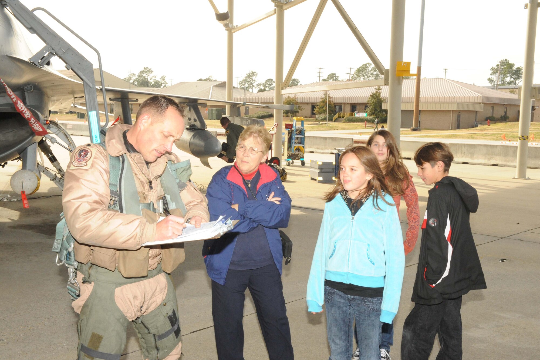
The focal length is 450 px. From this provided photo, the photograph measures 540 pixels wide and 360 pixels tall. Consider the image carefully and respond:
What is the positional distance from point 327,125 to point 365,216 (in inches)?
2006

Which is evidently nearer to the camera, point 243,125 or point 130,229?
point 130,229

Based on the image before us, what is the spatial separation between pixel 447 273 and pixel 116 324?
224 centimetres

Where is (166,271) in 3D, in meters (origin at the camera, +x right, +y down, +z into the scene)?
(-0.62, 0.55, 2.70)

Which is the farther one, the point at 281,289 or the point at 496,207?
the point at 496,207

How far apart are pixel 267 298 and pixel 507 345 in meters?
2.34

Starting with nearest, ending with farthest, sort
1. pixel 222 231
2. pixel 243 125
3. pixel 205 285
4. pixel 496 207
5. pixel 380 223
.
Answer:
pixel 222 231, pixel 380 223, pixel 205 285, pixel 496 207, pixel 243 125

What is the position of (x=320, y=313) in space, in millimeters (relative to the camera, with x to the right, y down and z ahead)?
(538, 1413, 4746)

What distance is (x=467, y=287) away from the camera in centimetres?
326

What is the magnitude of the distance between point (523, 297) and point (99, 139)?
17.3 feet

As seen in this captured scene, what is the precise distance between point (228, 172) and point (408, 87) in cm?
6466

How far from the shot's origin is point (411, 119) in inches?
2306

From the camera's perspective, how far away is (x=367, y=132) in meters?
41.5

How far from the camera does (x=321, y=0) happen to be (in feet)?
44.5

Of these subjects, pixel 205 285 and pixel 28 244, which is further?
pixel 28 244

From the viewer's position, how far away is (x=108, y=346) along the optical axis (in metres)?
2.44

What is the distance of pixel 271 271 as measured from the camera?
3320mm

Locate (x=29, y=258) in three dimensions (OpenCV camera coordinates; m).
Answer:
(-3.44, 1.13, 6.43)

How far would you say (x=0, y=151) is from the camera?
6.95 meters

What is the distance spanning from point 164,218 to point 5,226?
7.60 meters

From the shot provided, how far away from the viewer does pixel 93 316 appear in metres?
2.44

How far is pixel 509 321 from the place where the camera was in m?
4.53

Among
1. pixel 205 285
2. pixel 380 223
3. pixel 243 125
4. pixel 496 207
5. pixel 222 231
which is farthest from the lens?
pixel 243 125
